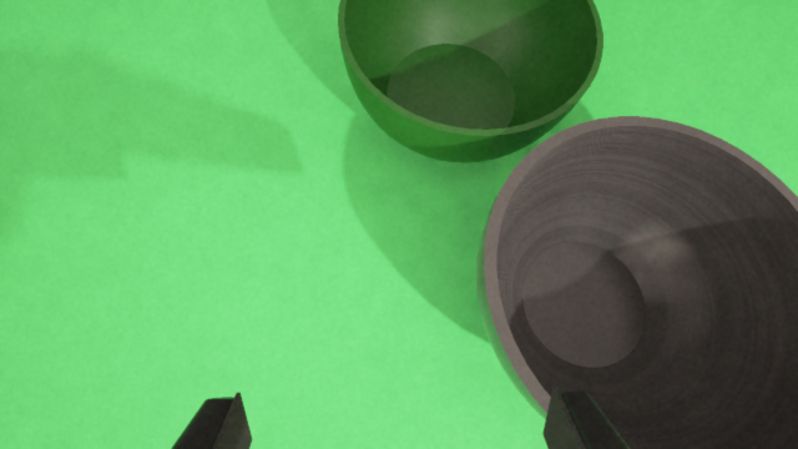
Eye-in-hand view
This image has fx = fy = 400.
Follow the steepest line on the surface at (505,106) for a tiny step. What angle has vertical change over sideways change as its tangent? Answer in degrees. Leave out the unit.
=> 0
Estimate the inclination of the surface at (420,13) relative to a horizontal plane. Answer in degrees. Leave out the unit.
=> 60
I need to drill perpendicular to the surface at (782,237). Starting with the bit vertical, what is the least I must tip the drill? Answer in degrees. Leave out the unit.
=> 84
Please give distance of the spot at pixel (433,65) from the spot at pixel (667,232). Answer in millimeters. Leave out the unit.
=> 152
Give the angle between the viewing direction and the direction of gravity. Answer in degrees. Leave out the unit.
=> 19
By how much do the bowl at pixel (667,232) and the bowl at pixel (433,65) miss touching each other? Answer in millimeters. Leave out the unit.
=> 10
